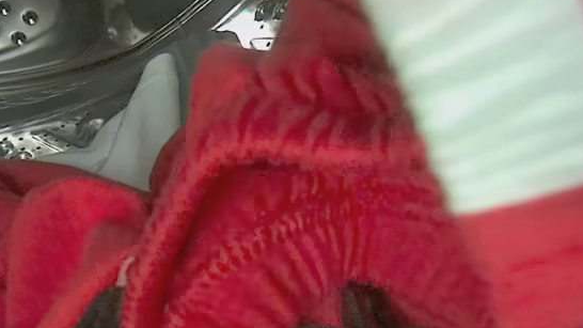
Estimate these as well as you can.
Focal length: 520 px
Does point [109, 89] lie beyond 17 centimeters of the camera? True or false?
True.
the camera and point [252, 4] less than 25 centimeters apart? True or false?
False.
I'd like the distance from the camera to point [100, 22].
34.3 centimeters.
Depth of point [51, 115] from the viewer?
34.2 centimeters.
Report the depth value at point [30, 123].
34.0 centimeters.
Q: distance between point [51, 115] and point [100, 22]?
6.8 centimeters.
